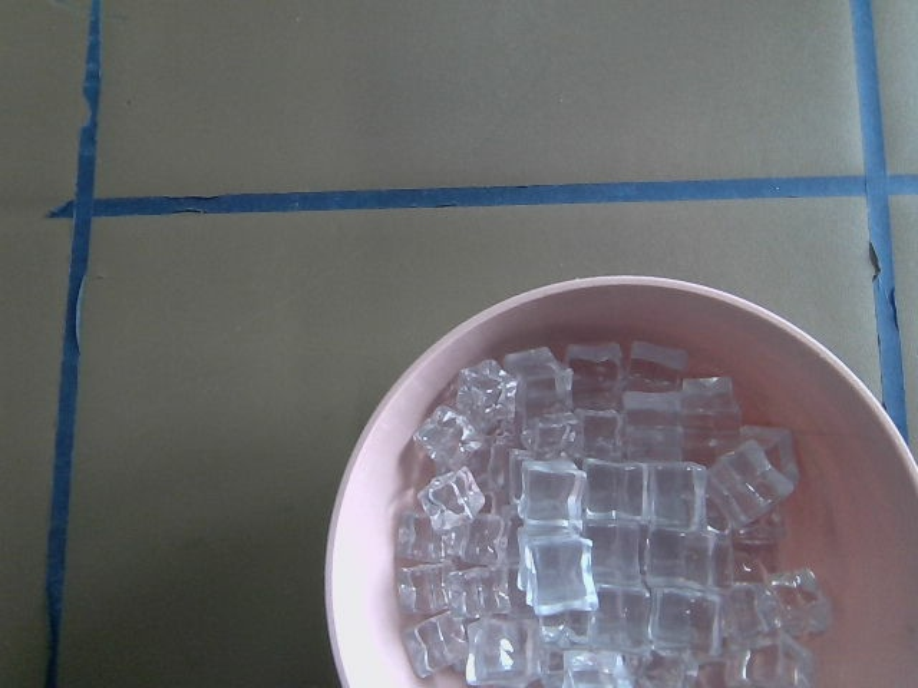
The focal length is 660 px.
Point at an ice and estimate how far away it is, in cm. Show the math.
Pixel: (451, 498)
Edges: (427, 512), (477, 487)
Span in pixels = sqrt((477 - 427)**2 + (512 - 487)**2) = 56 px
True span ~ 2.3 cm
Depth = focal length * true span / span in pixels = 660 * 2.3 / 56 = 27.1 cm
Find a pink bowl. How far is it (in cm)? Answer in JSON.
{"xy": [852, 509], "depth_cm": 24.7}
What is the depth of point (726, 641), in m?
0.257
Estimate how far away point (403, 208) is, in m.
0.340
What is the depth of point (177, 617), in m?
0.323
